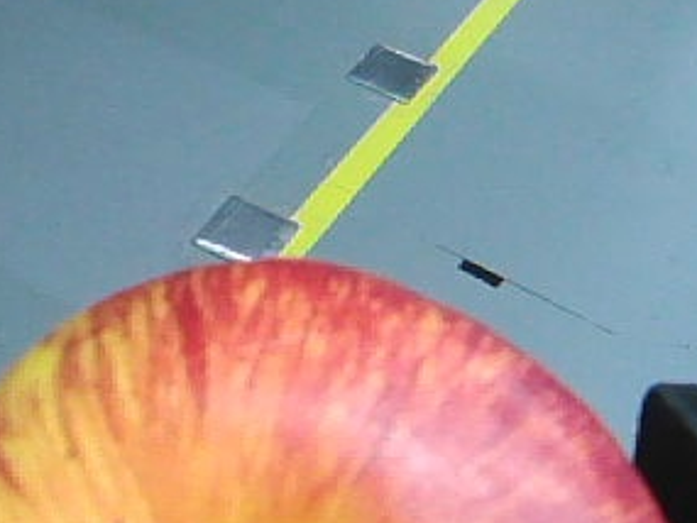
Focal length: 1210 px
1. please estimate depth for the point at 483,519
A rough figure will do.
~0.1 m
2. Distance between the point at 483,519 and the point at 470,125 please
A rough figure will do.
~1.8 m
3. How far away from the viewer does the point at 157,238 sit? A rough figure will do.
~1.7 m
4. Camera-wise, the point at 605,20 or the point at 578,252, which is closer?
the point at 578,252
5. What's the length of the vector from the point at 157,238 to the point at 524,216? A rough figure will do.
~0.5 m
